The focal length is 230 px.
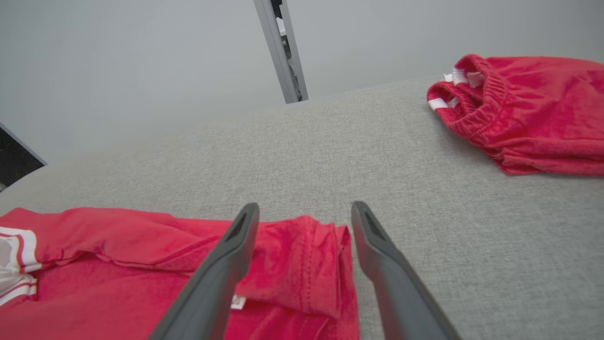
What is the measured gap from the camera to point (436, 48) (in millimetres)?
520

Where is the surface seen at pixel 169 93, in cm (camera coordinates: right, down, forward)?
(-36.5, -21.1, 63.7)

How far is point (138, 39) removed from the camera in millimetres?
550

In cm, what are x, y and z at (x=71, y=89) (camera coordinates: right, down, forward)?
(-65.3, -22.8, 63.2)

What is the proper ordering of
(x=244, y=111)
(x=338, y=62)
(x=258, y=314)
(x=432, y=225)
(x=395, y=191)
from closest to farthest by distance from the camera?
1. (x=258, y=314)
2. (x=432, y=225)
3. (x=395, y=191)
4. (x=338, y=62)
5. (x=244, y=111)

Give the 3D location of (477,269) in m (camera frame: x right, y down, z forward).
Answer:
(0.099, 0.057, 0.128)

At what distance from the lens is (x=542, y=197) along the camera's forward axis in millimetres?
146

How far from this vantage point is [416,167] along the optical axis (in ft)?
0.624

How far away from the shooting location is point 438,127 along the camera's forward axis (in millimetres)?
220

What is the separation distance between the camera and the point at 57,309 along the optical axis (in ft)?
0.534

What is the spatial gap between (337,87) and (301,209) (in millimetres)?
495

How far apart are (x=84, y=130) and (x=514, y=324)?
1.024 m

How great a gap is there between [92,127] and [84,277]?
75.2 centimetres

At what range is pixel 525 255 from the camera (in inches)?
4.98

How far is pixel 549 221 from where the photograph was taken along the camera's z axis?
0.442 ft

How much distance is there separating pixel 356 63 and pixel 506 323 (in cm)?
56.5

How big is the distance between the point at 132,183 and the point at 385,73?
0.567 metres

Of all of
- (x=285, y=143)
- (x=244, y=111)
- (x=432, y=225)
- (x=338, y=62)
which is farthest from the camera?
(x=244, y=111)

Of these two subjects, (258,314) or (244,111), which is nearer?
(258,314)

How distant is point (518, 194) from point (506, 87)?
0.266 ft

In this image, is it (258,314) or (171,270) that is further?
(171,270)

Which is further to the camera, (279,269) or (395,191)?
(395,191)

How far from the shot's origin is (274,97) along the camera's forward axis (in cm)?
63.1
